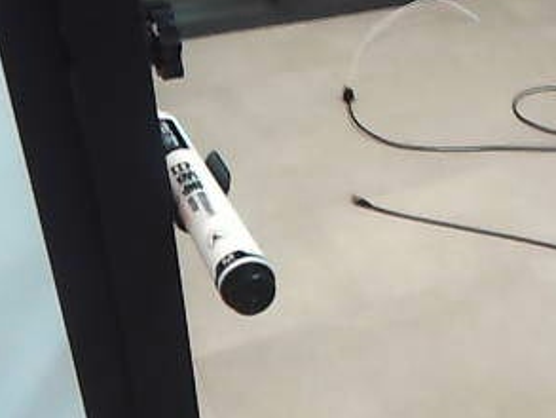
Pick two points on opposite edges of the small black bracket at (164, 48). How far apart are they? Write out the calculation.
Real size ≈ 2.2 cm
Edges: (159, 1), (168, 78)
Size in the image = √((168 - 159)² + (78 - 1)²) = 78 px
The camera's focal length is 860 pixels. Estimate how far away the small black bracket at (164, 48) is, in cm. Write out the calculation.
Depth = focal length × real size / size in the image = 860 × 2.2 / 78 = 24.3 cm
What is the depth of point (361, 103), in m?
2.075
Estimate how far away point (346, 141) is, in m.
1.925
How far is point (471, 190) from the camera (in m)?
1.776
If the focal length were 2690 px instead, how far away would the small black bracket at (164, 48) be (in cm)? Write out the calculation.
Depth = focal length × real size / size in the image = 2690 × 2.2 / 78 = 75.9 cm
